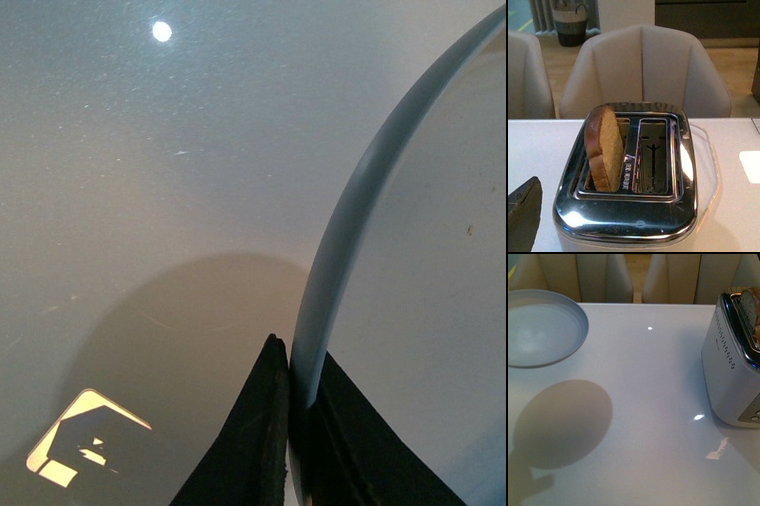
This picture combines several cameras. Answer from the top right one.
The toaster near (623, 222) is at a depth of 28 cm.
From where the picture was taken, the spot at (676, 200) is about 30 cm away.
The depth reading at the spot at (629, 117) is 44 cm.
